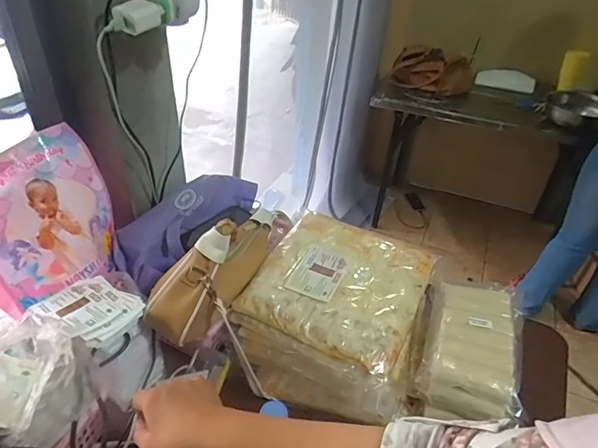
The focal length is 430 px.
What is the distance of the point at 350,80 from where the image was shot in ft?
5.383

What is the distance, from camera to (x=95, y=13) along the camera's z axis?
582 mm

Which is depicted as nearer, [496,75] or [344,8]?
[344,8]

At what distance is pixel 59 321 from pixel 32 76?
35.9 cm

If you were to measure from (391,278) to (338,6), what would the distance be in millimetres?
1019

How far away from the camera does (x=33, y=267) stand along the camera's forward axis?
611 millimetres

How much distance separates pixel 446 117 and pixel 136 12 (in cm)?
145.9

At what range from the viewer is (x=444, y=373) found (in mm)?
573

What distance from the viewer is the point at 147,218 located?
0.734 meters

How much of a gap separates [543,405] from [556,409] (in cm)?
1.9

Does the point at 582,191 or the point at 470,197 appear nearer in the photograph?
the point at 582,191

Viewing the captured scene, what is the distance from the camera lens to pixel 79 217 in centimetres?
64.1

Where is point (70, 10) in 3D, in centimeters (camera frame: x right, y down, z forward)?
(-30.3, -28.3, 57.5)

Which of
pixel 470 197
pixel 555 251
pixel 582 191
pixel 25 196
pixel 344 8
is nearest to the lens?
pixel 25 196

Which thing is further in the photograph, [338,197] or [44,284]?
[338,197]

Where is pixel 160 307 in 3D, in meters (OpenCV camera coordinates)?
(-0.182, 0.110, 0.569)

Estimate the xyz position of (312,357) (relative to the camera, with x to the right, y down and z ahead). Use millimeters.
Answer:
(19, 189, 612)

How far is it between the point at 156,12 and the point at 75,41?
133 mm

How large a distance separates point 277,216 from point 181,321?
1.114 ft

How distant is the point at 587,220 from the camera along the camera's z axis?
1526 millimetres

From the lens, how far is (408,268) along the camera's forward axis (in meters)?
0.702

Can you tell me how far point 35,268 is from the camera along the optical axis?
0.611 m

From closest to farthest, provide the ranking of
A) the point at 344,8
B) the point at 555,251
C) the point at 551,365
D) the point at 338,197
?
1. the point at 551,365
2. the point at 344,8
3. the point at 555,251
4. the point at 338,197
